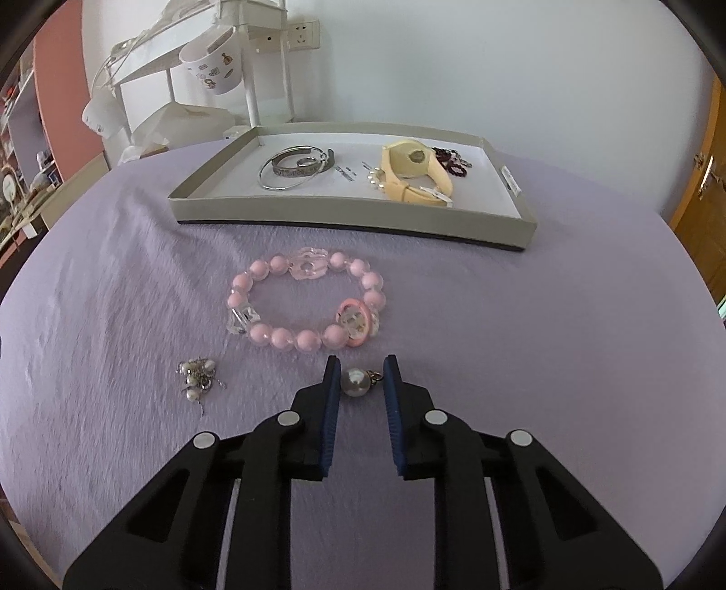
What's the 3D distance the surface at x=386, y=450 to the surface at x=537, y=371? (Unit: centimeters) about 9.0 cm
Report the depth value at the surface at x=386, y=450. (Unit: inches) about 4.1 in
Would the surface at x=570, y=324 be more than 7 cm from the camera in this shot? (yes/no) yes
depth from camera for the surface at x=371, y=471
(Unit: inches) about 3.9 in
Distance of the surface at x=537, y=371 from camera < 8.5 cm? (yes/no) no
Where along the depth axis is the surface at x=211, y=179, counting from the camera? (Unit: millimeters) about 244 mm
